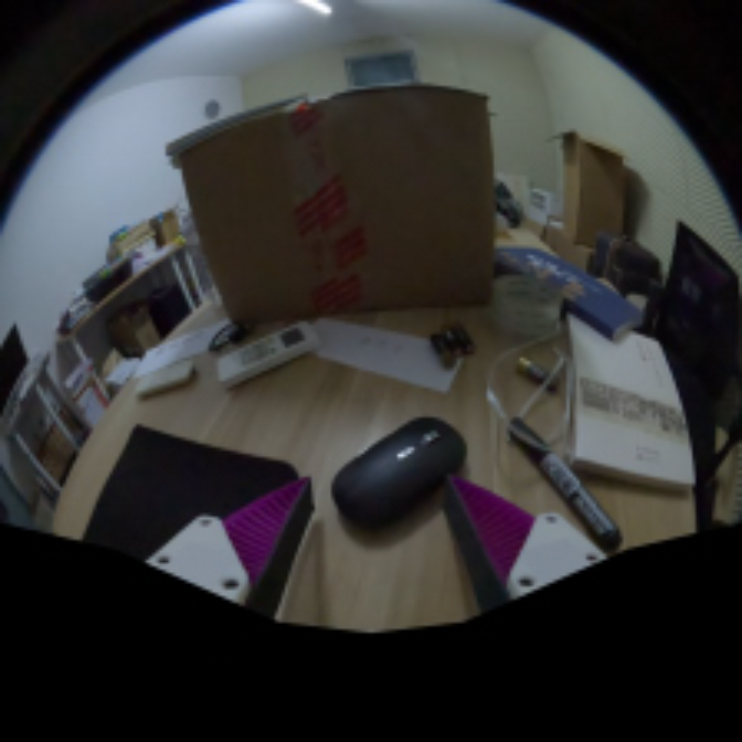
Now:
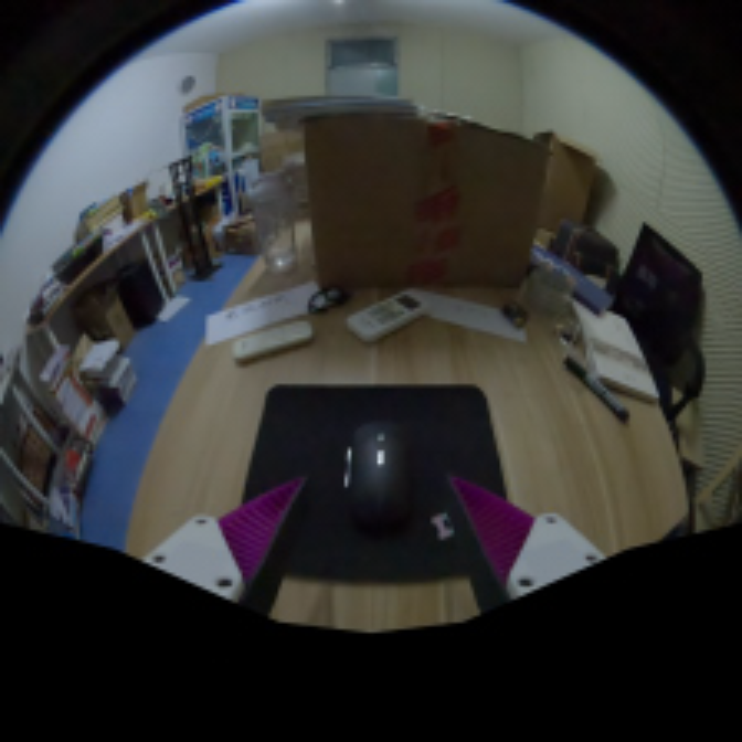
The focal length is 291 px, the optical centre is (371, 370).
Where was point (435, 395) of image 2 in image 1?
[238, 465]
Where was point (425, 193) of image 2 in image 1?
[302, 196]
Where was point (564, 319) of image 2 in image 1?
[546, 348]
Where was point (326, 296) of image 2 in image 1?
[227, 332]
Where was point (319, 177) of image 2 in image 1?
[198, 208]
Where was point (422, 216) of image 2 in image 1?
[307, 226]
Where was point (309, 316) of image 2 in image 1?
[205, 354]
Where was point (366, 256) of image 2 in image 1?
[260, 285]
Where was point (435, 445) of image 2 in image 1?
hidden
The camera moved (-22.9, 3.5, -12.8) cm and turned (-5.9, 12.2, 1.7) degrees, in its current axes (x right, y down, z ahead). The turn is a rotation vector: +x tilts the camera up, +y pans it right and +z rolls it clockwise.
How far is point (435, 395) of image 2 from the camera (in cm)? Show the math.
Same point in image 1: (238, 465)
Lens distortion: too large to triangulate
Estimated depth ≈ 32.6 cm
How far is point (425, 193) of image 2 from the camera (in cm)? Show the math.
Same point in image 1: (302, 196)
Lens distortion: too large to triangulate
Estimated depth ≈ 37.6 cm
